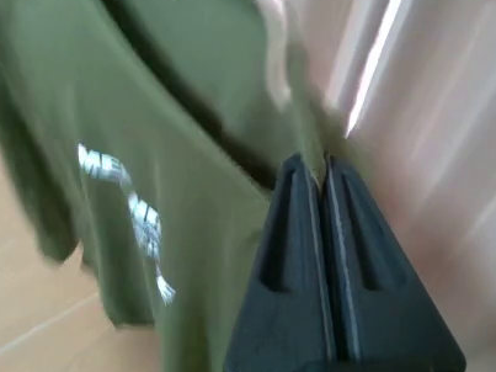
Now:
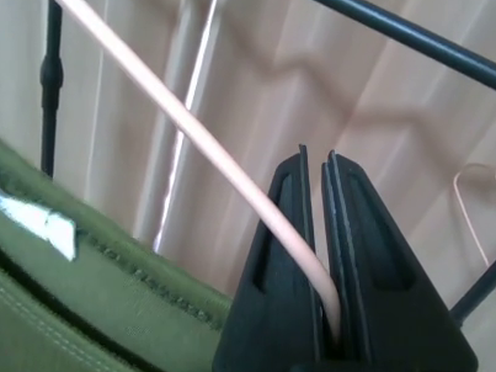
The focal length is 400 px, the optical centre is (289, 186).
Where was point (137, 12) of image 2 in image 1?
out of view
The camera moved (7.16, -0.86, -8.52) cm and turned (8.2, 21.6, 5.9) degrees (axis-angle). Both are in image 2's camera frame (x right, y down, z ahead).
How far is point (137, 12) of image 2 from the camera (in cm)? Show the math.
Match in image 1: out of view, so can't triangulate
Depth ~ 67.6 cm
